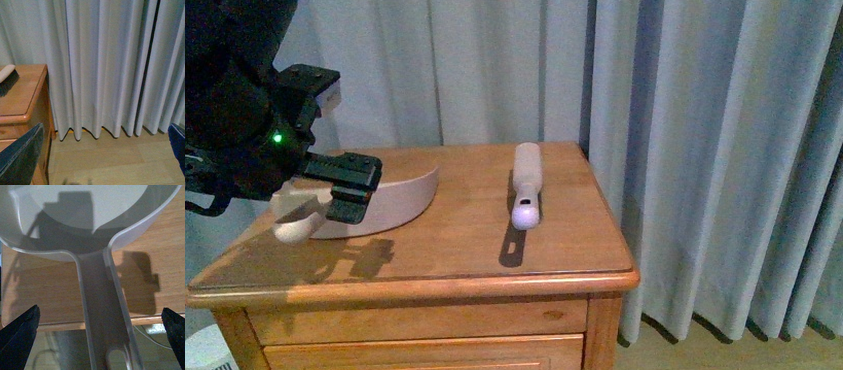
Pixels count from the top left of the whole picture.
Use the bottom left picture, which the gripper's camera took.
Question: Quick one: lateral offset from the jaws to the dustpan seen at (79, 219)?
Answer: 1.8 cm left

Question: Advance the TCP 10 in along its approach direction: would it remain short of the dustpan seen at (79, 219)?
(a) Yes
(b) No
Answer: b

